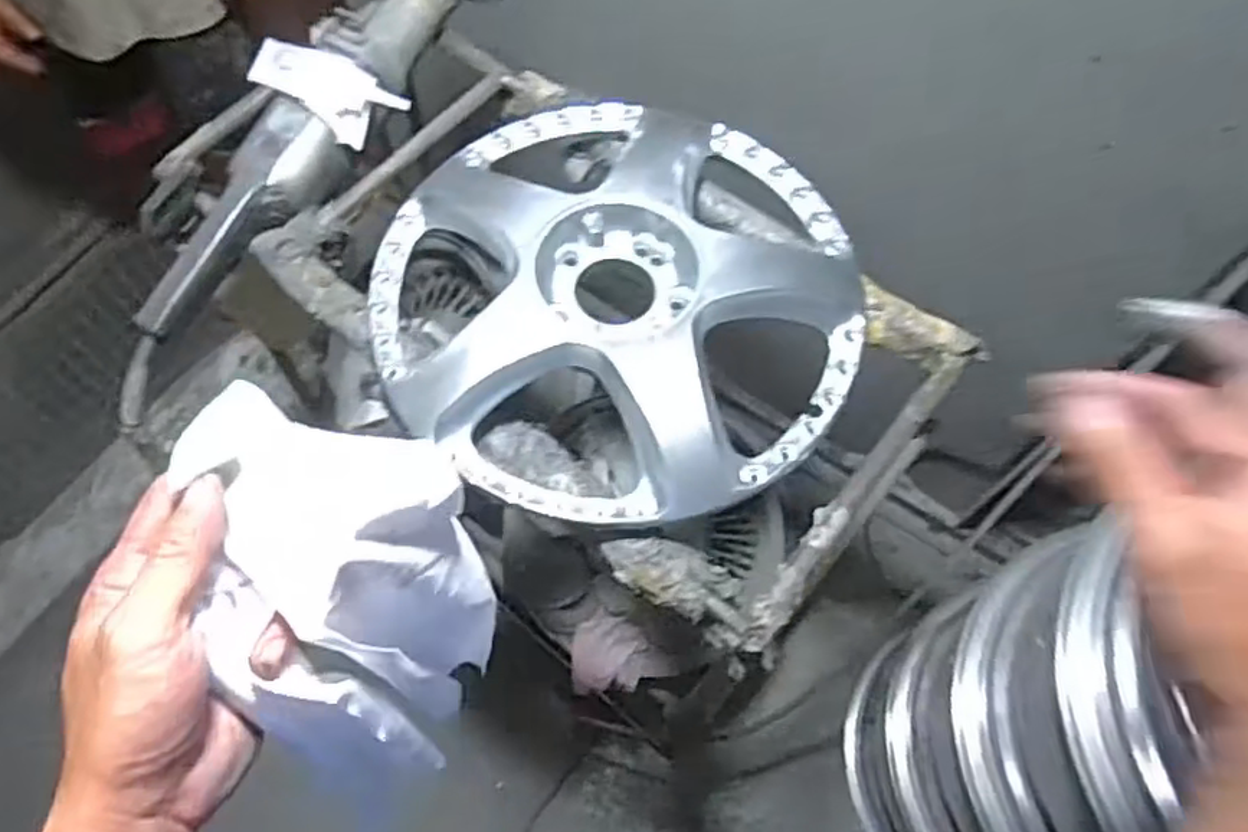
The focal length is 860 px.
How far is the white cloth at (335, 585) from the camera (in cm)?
40.7
